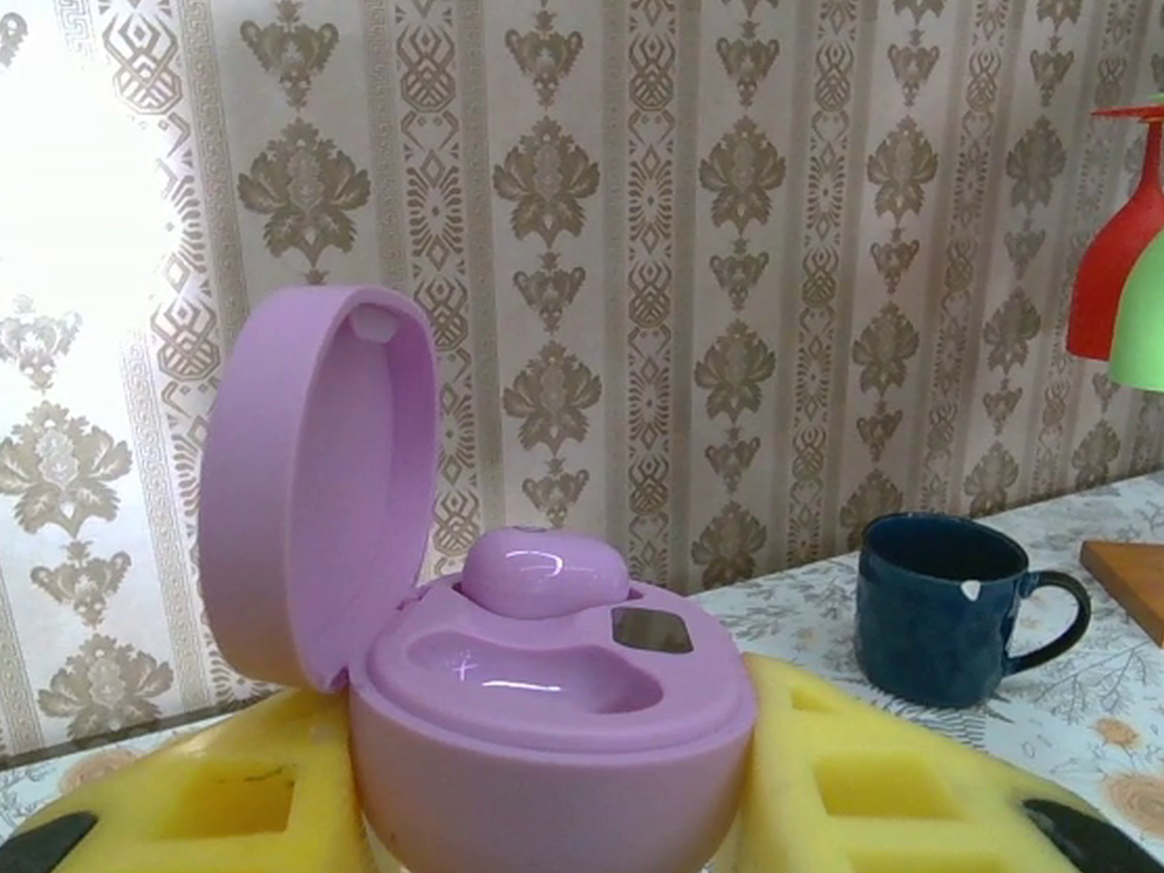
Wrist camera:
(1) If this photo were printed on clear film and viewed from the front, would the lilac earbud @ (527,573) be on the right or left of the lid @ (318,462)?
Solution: right
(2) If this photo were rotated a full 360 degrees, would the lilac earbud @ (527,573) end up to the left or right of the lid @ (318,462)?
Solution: right
